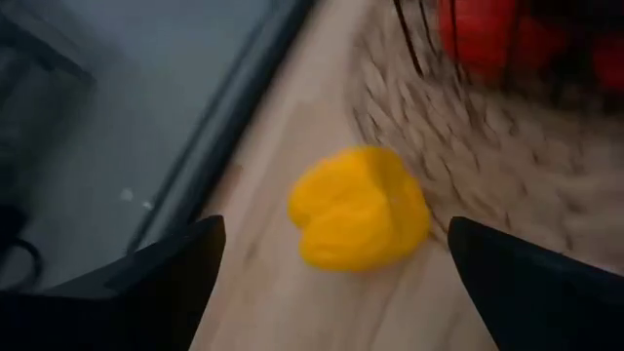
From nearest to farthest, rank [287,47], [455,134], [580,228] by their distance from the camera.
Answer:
[580,228], [455,134], [287,47]

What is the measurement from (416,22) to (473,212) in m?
0.175

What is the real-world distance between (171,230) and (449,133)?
241 mm

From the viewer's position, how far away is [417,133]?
235 millimetres

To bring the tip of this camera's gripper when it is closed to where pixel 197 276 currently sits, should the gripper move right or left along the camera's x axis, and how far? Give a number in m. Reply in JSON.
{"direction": "left", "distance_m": 0.042}

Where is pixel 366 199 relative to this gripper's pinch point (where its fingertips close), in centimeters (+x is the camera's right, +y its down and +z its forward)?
(1.7, -0.8, 5.5)

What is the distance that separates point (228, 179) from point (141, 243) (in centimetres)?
9.1

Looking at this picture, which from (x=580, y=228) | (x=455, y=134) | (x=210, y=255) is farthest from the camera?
(x=455, y=134)

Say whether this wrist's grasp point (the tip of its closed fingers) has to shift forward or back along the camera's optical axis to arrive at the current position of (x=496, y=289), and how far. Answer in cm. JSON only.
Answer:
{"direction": "back", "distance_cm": 2.5}

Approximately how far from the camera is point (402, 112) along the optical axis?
0.247m

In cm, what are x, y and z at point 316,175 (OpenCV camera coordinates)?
(0.1, -0.2, 18.1)

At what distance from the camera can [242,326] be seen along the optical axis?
22.8 centimetres

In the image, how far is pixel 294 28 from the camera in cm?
32.7

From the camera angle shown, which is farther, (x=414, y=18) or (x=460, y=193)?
(x=414, y=18)

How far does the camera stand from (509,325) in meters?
0.080

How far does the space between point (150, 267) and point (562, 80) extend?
0.264 metres

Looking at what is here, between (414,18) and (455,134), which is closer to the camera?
(455,134)

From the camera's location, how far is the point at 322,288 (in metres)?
0.220

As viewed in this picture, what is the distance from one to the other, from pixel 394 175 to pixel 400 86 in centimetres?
11.6

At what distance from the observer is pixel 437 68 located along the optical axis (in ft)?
0.823

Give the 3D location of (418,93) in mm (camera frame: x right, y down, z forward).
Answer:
(82, -68, 249)

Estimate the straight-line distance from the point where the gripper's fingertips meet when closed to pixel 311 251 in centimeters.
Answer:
7.6

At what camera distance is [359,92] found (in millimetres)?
271

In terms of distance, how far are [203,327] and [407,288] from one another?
15.4 cm

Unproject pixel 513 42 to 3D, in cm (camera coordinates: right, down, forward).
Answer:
(12.6, -8.6, 19.7)

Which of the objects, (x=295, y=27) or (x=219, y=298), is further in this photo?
(x=295, y=27)

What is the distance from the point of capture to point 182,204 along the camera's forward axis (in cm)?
27.8
